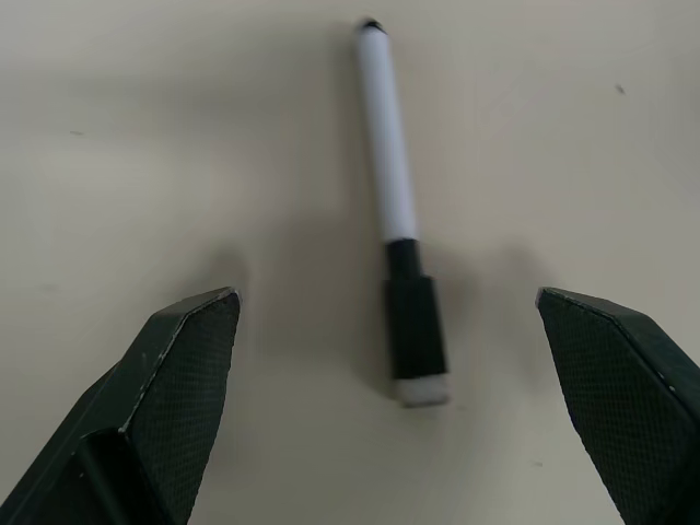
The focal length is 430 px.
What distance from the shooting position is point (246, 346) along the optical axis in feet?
0.349

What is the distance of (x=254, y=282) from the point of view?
112 mm

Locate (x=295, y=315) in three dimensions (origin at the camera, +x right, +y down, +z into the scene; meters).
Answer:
(-0.014, 0.013, 0.110)

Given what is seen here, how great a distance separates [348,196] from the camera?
0.120 m

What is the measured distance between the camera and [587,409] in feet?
0.262

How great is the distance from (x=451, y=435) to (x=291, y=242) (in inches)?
2.48

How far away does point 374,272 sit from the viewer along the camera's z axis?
11.4cm

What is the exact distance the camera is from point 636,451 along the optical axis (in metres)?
0.067

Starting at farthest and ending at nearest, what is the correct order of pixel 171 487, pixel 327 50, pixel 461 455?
pixel 327 50 → pixel 461 455 → pixel 171 487

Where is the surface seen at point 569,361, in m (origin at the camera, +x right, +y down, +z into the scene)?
(0.045, 0.020, 0.087)

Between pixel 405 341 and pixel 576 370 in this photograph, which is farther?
pixel 405 341

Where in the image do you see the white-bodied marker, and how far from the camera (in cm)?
(400, 212), 11.6 cm

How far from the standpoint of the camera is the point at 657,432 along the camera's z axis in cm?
6.2

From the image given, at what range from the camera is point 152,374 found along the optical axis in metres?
0.063

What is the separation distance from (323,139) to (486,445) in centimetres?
9.1

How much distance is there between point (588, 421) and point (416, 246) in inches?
2.19

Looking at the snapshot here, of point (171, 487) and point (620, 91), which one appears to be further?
point (620, 91)

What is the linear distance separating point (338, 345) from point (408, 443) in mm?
29
